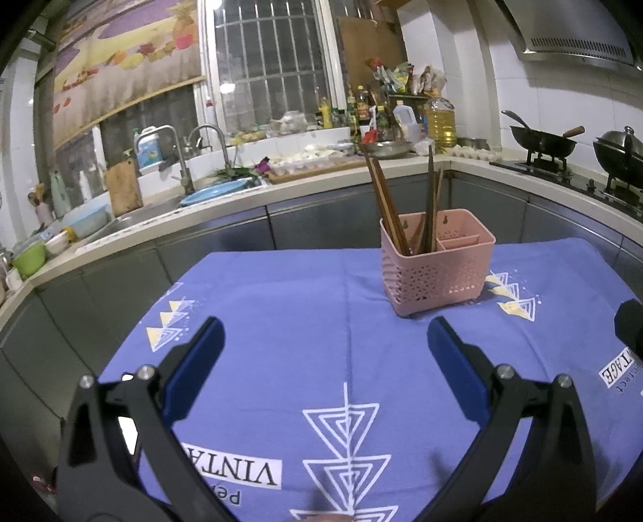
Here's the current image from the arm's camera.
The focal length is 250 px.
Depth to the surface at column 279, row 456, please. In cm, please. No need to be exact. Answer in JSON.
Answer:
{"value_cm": 19}
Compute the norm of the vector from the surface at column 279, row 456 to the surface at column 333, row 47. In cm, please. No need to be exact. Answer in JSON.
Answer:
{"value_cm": 165}
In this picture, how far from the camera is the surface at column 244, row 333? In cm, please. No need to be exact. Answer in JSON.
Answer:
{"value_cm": 35}
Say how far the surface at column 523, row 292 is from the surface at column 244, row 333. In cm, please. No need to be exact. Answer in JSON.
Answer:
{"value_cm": 48}
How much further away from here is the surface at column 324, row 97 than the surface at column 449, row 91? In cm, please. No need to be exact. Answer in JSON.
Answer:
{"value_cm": 25}
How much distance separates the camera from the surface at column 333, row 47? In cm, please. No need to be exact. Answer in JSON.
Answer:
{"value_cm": 106}
